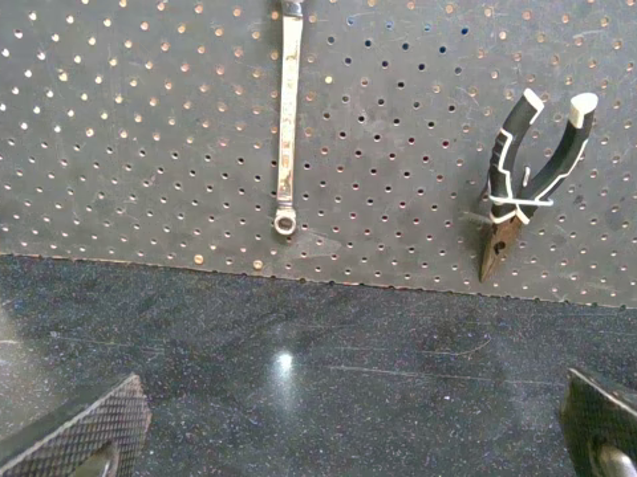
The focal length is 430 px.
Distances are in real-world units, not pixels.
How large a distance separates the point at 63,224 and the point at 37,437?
0.362m

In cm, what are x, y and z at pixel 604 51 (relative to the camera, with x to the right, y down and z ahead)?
(19.5, -12.8, 28.1)

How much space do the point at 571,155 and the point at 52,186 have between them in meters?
0.400

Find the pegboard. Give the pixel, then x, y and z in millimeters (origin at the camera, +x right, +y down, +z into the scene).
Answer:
(126, 133), at (-149, -82, 343)

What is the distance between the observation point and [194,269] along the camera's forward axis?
394mm

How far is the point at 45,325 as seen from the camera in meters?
0.327

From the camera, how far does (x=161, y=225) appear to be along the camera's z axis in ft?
1.239

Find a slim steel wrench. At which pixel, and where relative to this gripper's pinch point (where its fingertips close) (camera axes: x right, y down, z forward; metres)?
(285, 119), offset (-0.029, -0.123, 0.222)

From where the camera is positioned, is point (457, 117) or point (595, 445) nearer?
point (595, 445)

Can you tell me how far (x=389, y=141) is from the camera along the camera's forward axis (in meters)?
0.325

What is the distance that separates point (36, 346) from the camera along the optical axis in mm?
309

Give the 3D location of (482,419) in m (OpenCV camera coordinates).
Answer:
(0.104, 0.115, 0.265)

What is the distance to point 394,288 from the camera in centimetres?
38.2

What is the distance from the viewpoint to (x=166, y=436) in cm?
25.1

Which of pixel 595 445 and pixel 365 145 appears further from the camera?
pixel 365 145

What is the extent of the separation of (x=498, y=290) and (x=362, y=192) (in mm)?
151

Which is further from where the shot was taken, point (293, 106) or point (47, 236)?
point (47, 236)

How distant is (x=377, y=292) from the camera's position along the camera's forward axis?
37.7 centimetres

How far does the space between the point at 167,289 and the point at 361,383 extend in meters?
0.183
